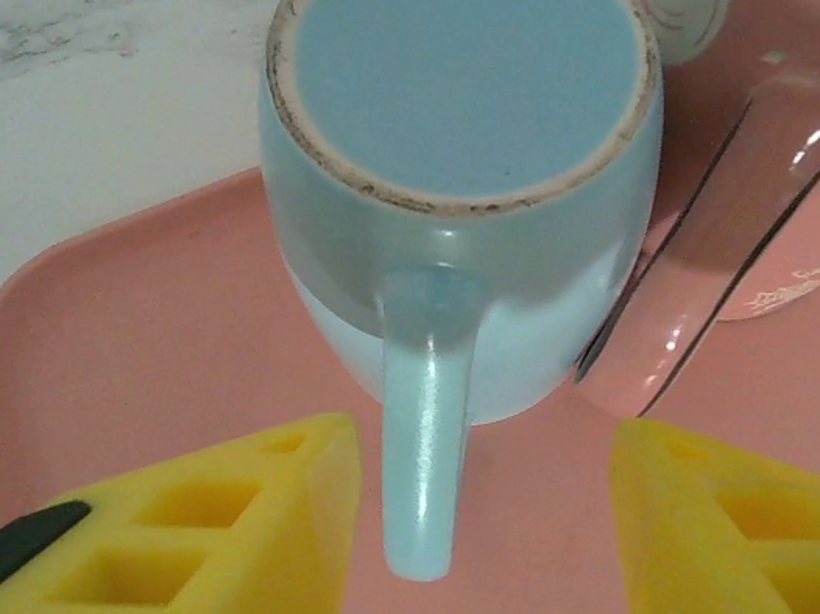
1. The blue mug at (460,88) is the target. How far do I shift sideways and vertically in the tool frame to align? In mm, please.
left: 4 millimeters, up: 51 millimeters
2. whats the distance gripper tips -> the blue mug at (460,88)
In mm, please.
54 millimeters
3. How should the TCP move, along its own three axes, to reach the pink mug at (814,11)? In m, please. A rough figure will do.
right: 0.05 meters, up: 0.06 meters, forward: 0.02 meters
